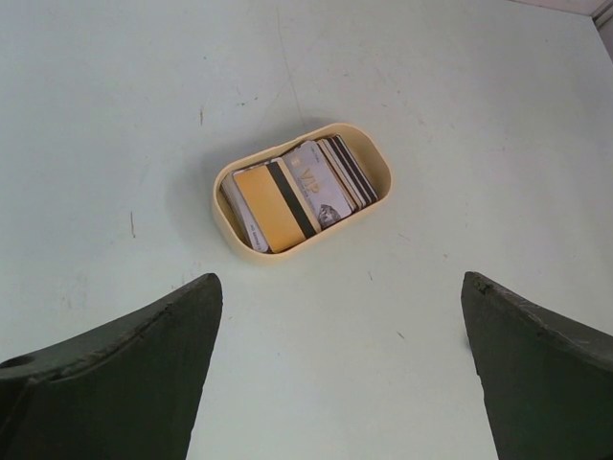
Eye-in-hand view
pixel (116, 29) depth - 46.0 cm
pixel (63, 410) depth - 6.9 cm
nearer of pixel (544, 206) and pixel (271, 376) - pixel (271, 376)
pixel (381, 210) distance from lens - 47.5 cm
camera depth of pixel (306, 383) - 38.7 cm
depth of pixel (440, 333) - 44.2 cm
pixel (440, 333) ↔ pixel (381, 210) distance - 15.3 cm
